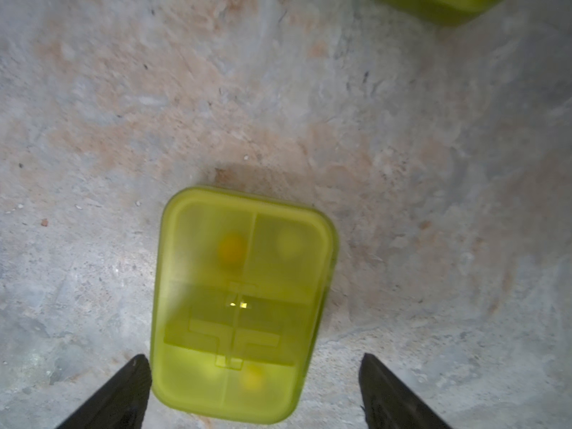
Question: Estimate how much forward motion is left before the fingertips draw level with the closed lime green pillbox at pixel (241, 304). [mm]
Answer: 13 mm

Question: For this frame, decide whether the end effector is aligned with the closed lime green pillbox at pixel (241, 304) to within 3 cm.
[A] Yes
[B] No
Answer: [A]

